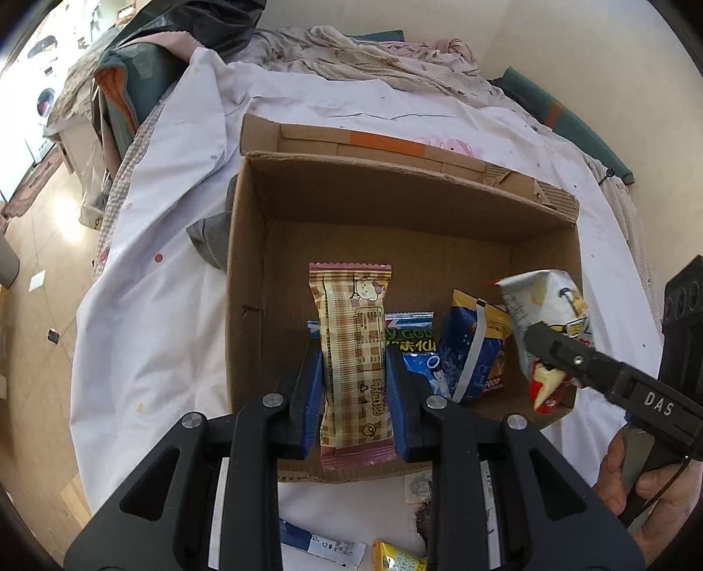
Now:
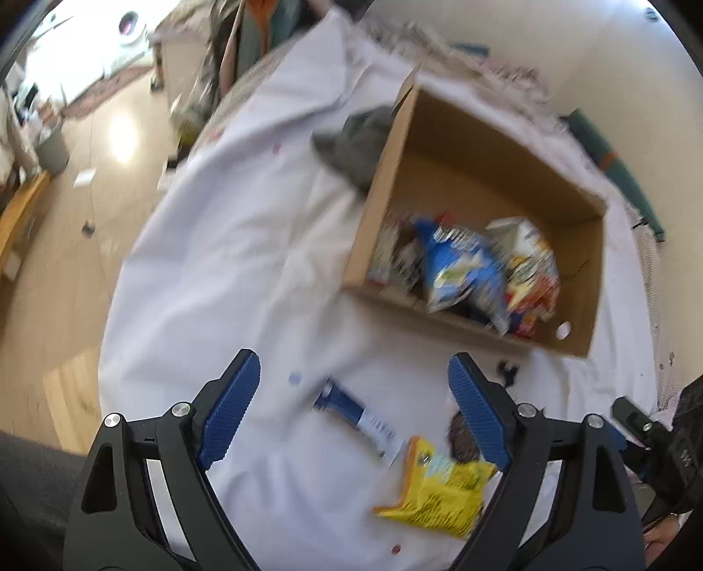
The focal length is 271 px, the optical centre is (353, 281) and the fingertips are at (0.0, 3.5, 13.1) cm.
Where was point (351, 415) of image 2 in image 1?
[300, 541]
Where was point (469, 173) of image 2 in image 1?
[376, 223]
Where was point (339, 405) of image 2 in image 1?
[286, 534]
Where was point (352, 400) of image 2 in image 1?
[298, 527]
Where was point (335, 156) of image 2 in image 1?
[210, 251]
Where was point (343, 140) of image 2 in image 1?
[214, 228]
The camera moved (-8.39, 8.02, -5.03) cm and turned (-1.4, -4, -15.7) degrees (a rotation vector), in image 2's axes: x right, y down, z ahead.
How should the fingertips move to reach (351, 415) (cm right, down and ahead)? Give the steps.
Same point in image 1: (300, 541)
Lens distortion: too large to triangulate
Estimated depth: about 19.1 cm
Right of the camera: about -0.1 cm
Down from the camera: about 10.3 cm
From the fingertips = (right, down, depth) - fingertips = (-0.1, 10.3, 19.1) - (0.0, 3.5, 13.1) = (-0.1, 6.8, 6.0) cm
Between the fingers? no
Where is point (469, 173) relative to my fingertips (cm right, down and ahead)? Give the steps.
Same point in image 1: (376, 223)
Lens distortion: too large to triangulate
Estimated depth: about 28.5 cm
Right of the camera: about 13.9 cm
Down from the camera: about -12.9 cm
From the fingertips = (right, down, depth) - fingertips = (13.9, -12.9, 28.5) - (0.0, 3.5, 13.1) = (13.9, -16.4, 15.4) cm
Between the fingers? no
